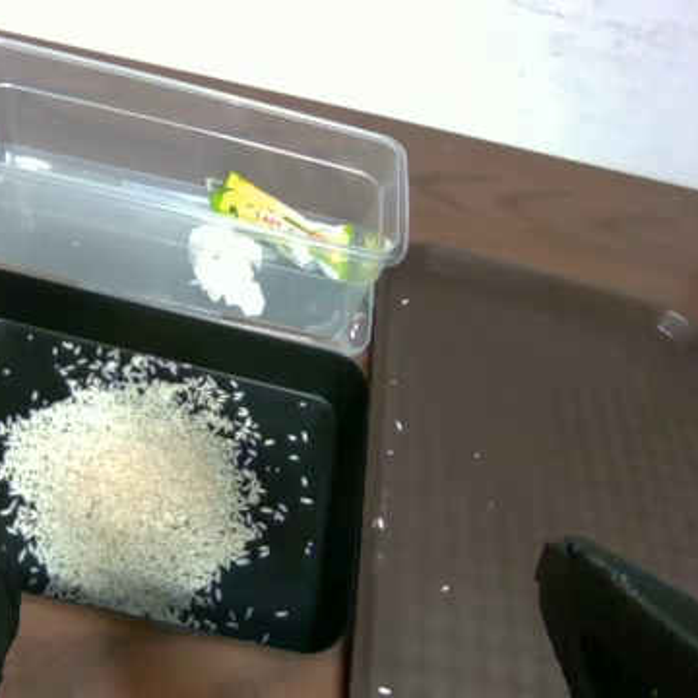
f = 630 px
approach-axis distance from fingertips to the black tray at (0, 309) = 0.31 meters
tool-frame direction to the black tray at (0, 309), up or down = down
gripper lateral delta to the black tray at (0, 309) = left: 0.18 meters
